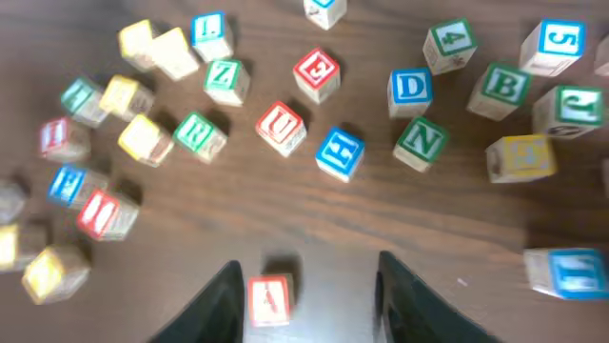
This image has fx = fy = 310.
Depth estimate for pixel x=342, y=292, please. It's 9.8 inches away.
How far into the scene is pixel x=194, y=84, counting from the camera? Estimated at 12.4 inches.
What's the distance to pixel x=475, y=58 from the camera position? Approximately 10.9 inches.
